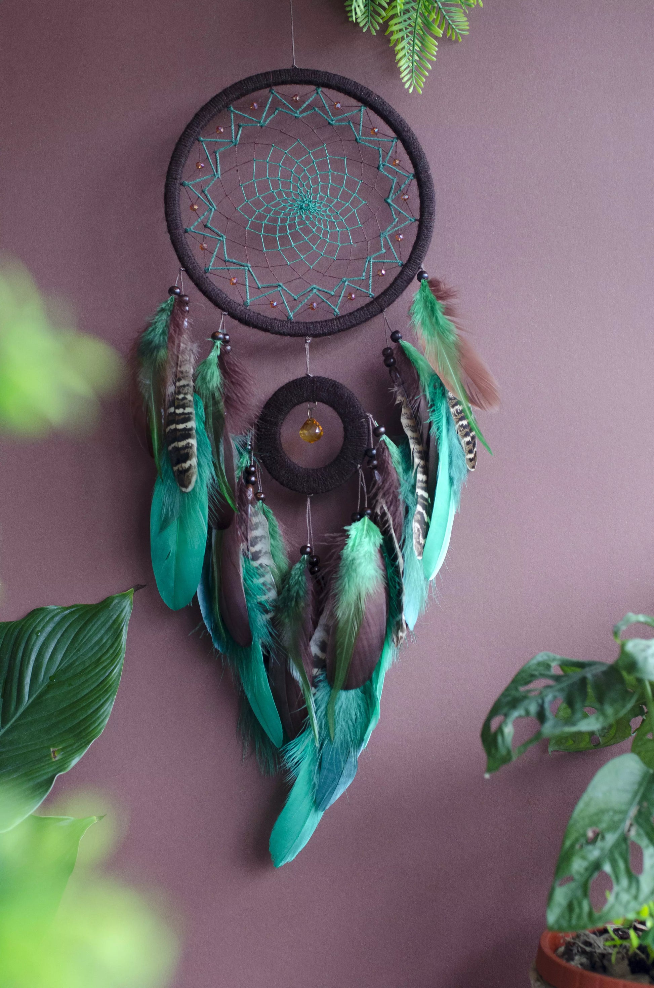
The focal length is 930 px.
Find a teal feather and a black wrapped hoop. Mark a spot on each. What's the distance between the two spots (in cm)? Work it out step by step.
Teal feather: pixel (180, 524), depth ≈ 68.3 cm
Black wrapped hoop: pixel (243, 309), depth ≈ 69.0 cm
Gap in the image plane ≈ 16.6 cm
Depth gap = 69.0 - 68.3 = 0.7 cm
Total distance = sqrt(gap in the image plane^2 + depth gap^2) = sqrt(16.6^2 + 0.7^2) = 16.6 cm
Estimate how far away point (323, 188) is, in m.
0.718
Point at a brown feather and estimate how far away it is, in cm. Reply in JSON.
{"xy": [467, 356], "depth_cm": 68.9}
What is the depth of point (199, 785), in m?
0.710
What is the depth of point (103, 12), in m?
0.723
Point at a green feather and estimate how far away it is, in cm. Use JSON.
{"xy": [353, 597], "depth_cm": 66.1}
